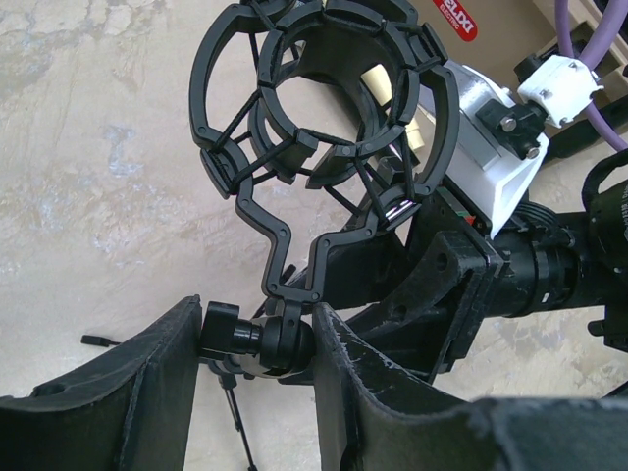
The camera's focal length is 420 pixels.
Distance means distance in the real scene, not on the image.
- distance between the spot at pixel (547, 281) and the spot at pixel (520, 350): 29 centimetres.
- farther one between the spot at pixel (175, 326) and the spot at pixel (547, 281): The spot at pixel (547, 281).
- range delta the spot at pixel (99, 63) minus the spot at pixel (237, 193): 29 centimetres.
- distance from the spot at pixel (237, 193) to the spot at pixel (219, 221): 29 centimetres.
- the spot at pixel (520, 350) compared to the spot at pixel (200, 286), nearer: The spot at pixel (200, 286).
- the spot at pixel (219, 221) distance from lens: 41 centimetres.
- straight-line distance the spot at pixel (175, 326) to the spot at pixel (200, 286): 29 centimetres.
